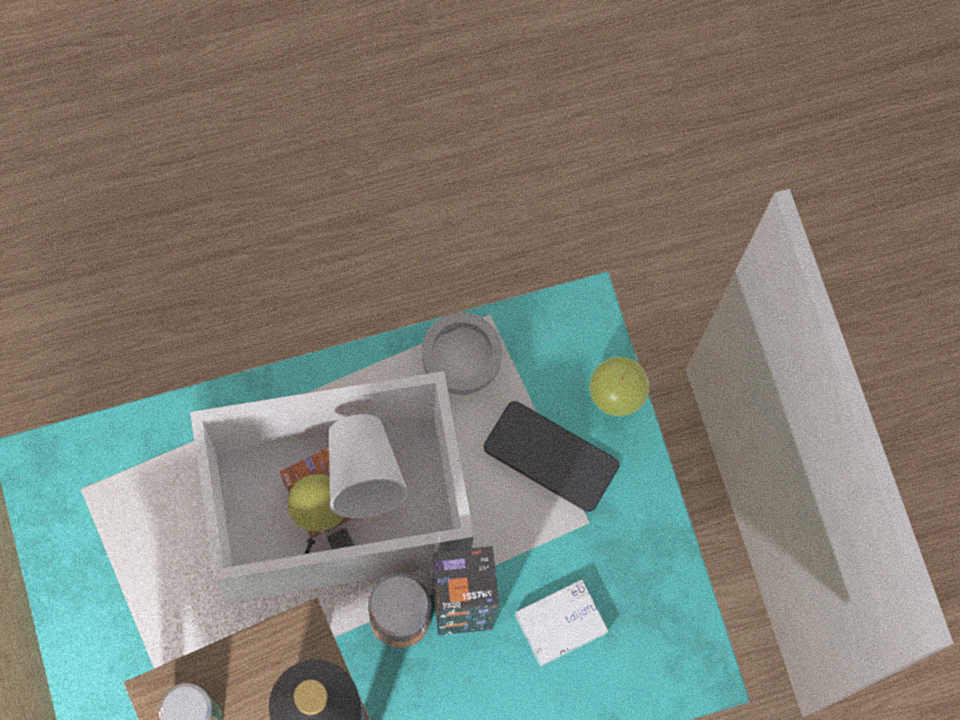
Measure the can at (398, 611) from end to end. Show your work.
Actual span ~ 7.2 cm
Edge pixels: (368, 611), (430, 611)
Apparent span = 430 - 368 = 62 px
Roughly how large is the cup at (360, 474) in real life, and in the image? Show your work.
Actual span ~ 12.1 cm
Edge pixels: (342, 419), (374, 515)
Apparent span = sqrt((374 - 342)**2 + (515 - 419)**2) = 101 px
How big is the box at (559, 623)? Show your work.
Actual span ~ 9.1 cm
Edge pixels: (527, 639), (594, 606)
Apparent span = sqrt((594 - 527)**2 + (639 - 606)**2) = 75 px
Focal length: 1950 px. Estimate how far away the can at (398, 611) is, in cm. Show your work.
Depth = focal length * actual span / apparent span = 1950 * 7.2 / 62 = 226.5 cm
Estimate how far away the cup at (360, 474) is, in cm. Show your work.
Depth = focal length * actual span / apparent span = 1950 * 12.1 / 101 = 233.6 cm
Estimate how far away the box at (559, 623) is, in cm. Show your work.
Depth = focal length * actual span / apparent span = 1950 * 9.1 / 75 = 236.6 cm
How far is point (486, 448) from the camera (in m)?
2.434
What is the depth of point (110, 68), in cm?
334.4
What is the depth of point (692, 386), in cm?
321.5
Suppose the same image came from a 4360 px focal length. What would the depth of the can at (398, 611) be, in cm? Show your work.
Depth = focal length * actual span / apparent span = 4360 * 7.2 / 62 = 506.3 cm
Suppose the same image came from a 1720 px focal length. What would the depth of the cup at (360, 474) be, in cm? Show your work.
Depth = focal length * actual span / apparent span = 1720 * 12.1 / 101 = 206.1 cm
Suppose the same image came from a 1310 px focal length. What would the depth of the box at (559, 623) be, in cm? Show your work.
Depth = focal length * actual span / apparent span = 1310 * 9.1 / 75 = 158.9 cm
